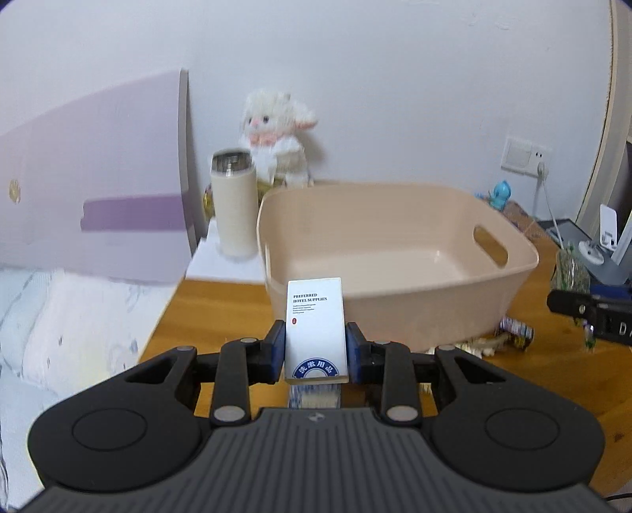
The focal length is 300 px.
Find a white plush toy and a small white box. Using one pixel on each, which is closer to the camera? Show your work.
White plush toy: at (273, 116), depth ≈ 51.5 cm
Small white box: at (315, 319), depth ≈ 14.4 cm
Depths: 14.4 < 51.5
Answer: small white box
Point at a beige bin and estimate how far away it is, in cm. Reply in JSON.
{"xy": [461, 300], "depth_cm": 23.7}
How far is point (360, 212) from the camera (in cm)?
39.9
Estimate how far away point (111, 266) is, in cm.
71.6
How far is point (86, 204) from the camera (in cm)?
62.7
